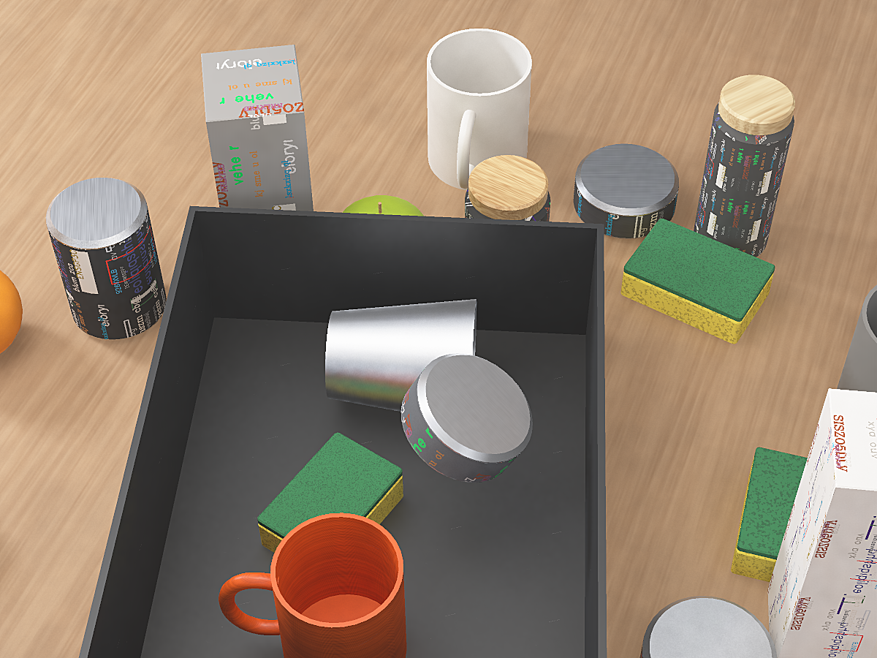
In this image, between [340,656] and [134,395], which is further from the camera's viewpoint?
[134,395]

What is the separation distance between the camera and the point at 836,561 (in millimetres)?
873

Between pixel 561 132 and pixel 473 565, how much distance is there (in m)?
0.45

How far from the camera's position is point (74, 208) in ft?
3.67

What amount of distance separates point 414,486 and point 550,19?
0.55 meters

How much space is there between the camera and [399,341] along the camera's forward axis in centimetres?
106.6

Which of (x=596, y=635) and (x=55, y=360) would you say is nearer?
(x=596, y=635)

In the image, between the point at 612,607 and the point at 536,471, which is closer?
the point at 612,607

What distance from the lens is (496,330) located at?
46.38 inches

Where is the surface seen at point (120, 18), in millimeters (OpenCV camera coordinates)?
(-302, -294, 1440)

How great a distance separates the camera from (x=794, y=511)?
0.95 m

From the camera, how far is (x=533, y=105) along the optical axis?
135.6 centimetres

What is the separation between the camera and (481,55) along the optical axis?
127.9 cm

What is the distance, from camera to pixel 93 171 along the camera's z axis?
1.30 meters

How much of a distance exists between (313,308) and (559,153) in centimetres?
28.1

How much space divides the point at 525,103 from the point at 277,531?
1.403 feet

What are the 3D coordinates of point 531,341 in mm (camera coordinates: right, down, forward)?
(72, 10, 1171)
